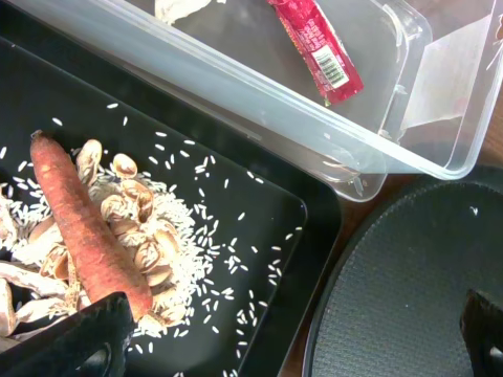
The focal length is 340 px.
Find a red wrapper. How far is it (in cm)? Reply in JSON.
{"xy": [316, 47], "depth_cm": 26.7}
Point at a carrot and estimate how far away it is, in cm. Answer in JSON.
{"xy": [84, 226], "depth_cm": 19.4}
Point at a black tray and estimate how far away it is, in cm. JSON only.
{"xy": [278, 209], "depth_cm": 26.5}
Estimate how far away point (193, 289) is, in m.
0.235
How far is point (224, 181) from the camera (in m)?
0.250
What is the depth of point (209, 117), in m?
0.225
